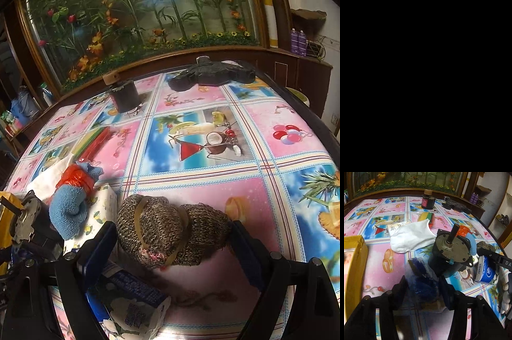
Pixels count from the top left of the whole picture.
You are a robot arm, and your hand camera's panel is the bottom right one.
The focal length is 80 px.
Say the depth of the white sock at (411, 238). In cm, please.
14.1 cm
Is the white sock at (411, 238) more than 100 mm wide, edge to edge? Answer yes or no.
no
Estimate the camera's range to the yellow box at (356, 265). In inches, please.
3.7 in
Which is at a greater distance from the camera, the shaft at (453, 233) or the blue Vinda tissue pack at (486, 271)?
the blue Vinda tissue pack
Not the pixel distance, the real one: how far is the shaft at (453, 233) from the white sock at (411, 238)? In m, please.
0.077 m
